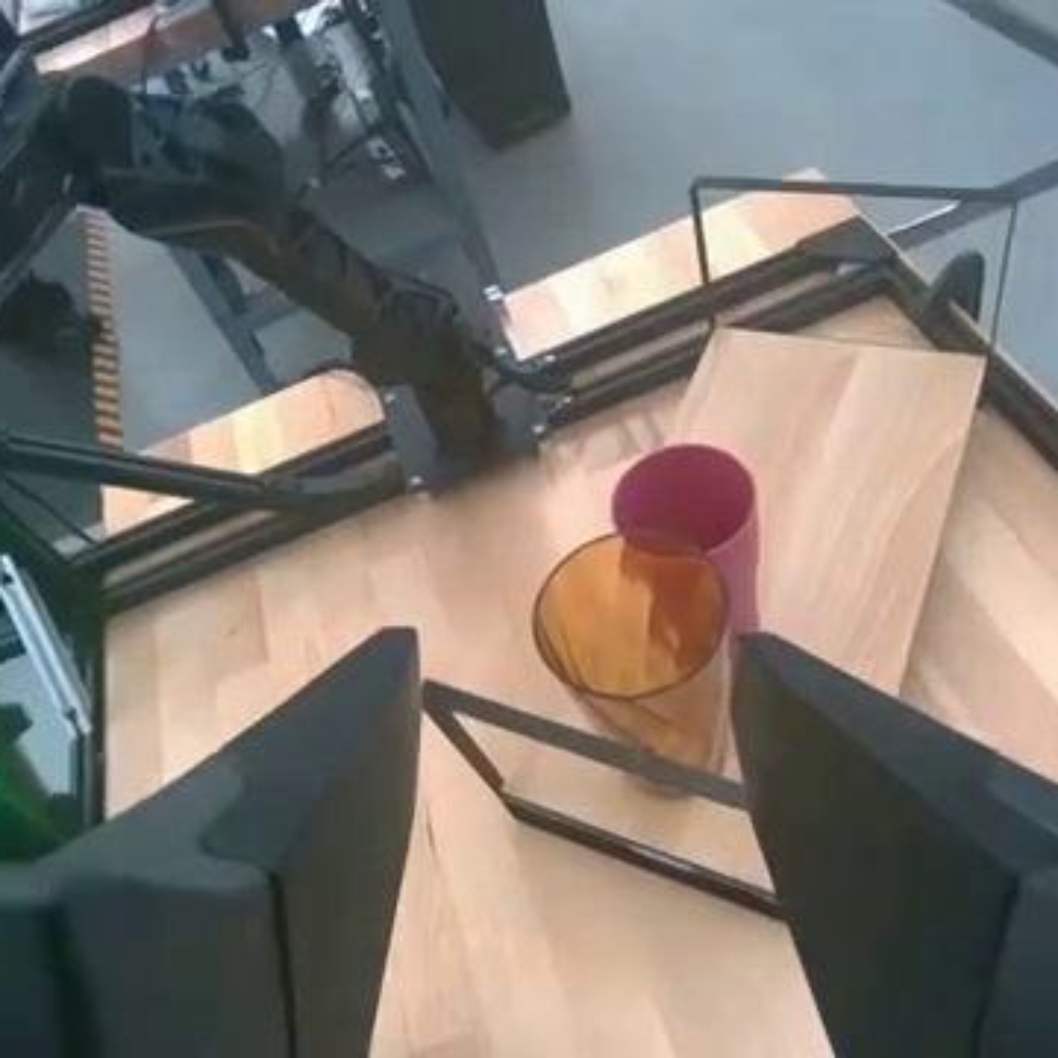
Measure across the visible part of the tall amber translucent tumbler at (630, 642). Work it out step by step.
Actual size ≈ 10.5 cm
Opposite edges: (630, 536), (630, 745)
Size in pixels = 745 - 536 = 209 px
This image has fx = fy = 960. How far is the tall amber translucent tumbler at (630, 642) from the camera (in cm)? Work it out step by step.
Distance from the camera = focal length · actual size / size in pixels = 960 · 10.5 / 209 = 48.2 cm
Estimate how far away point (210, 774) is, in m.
0.071
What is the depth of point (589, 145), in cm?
260.6
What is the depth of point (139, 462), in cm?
73.1
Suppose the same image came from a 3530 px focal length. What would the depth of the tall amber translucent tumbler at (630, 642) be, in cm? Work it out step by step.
Distance from the camera = focal length · actual size / size in pixels = 3530 · 10.5 / 209 = 177.3 cm
